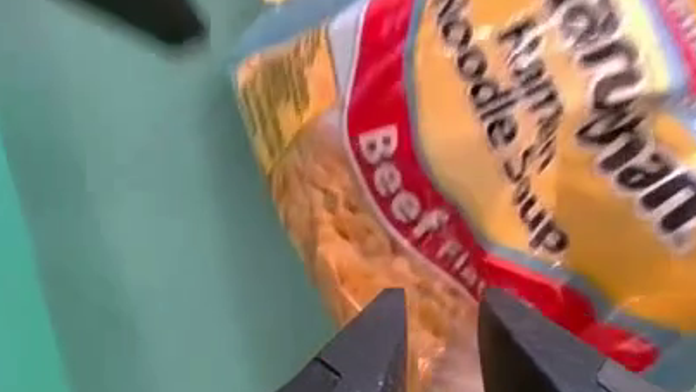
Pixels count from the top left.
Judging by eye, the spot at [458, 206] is twelve centimetres from the camera.
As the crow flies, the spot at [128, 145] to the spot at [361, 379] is fifteen centimetres.
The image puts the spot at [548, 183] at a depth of eleven centimetres.
